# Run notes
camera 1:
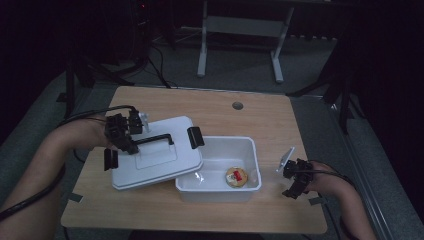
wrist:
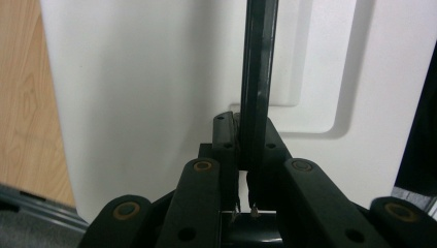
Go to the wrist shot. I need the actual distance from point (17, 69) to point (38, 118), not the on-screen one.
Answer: about 64 mm
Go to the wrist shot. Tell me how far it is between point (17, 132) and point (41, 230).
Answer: about 1000 mm
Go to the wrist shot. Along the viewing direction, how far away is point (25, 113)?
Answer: about 293 mm
